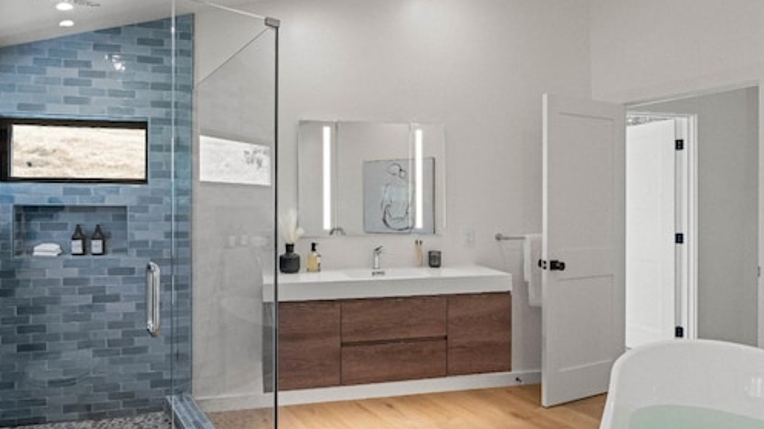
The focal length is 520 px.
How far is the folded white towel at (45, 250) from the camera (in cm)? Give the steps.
Edge pixels: (32, 249), (62, 250)
Actual size ≈ 13.3 cm
Size in pixels = sqrt((62 - 32)^2 + (250 - 249)^2) = 30 px
Depth = focal length * actual size / size in pixels = 520 * 13.3 / 30 = 230.5 cm
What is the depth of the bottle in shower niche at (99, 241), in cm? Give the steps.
Edge pixels: (98, 224), (98, 255)
Actual size ≈ 14.4 cm
Size in pixels = 255 - 224 = 31 px
Depth = focal length * actual size / size in pixels = 520 * 14.4 / 31 = 241.5 cm
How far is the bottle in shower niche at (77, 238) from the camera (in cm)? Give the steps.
Edge pixels: (78, 224), (78, 255)
Actual size ≈ 14.4 cm
Size in pixels = 255 - 224 = 31 px
Depth = focal length * actual size / size in pixels = 520 * 14.4 / 31 = 241.5 cm
